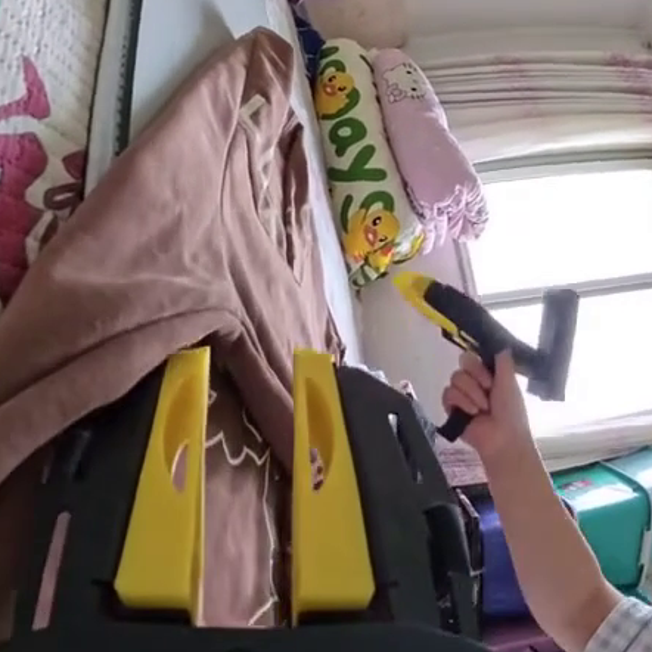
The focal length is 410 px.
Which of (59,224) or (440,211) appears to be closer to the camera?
(59,224)

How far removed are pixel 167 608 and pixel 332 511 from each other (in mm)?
35

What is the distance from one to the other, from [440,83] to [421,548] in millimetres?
2146

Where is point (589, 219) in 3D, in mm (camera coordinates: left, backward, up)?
(-1373, -1900, 550)

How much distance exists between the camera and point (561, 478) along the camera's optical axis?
1.364 m

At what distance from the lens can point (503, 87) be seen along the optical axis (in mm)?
1729

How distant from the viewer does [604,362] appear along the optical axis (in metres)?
1.778

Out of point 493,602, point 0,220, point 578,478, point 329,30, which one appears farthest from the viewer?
point 329,30

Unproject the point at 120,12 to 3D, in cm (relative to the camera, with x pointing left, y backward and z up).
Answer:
(10.4, -17.1, 17.6)

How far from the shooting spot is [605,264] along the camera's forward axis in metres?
1.855

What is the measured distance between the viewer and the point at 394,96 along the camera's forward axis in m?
1.315

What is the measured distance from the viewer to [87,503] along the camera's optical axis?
66 mm

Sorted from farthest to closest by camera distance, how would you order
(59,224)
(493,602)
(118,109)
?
1. (493,602)
2. (118,109)
3. (59,224)

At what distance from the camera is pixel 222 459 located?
18.6cm

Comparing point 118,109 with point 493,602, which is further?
point 493,602

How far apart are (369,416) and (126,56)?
0.206 m

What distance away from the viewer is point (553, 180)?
1.956m

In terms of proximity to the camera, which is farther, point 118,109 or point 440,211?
point 440,211

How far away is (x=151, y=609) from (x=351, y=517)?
40 millimetres

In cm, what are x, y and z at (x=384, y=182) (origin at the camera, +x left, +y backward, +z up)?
(-19.2, -127.0, 45.1)

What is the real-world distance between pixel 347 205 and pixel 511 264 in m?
1.042

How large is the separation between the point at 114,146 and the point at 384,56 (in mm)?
1574

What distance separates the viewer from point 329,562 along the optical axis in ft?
0.214
